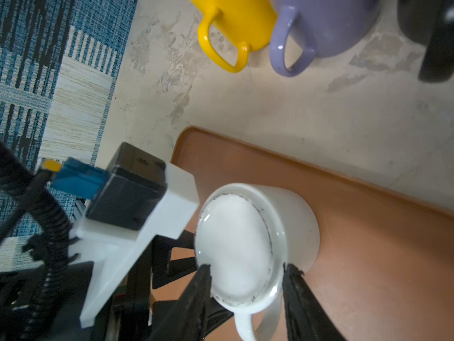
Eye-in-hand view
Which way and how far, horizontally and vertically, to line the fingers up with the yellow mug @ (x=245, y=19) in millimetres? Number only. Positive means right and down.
(1, -127)
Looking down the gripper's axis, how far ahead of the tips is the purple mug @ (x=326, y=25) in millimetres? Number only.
122
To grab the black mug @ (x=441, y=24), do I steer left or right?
right
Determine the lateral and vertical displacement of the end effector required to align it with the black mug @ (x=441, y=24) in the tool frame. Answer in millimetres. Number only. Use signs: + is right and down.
(97, -104)
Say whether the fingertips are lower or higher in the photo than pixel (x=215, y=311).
higher
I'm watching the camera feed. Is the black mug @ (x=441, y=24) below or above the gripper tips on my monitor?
above
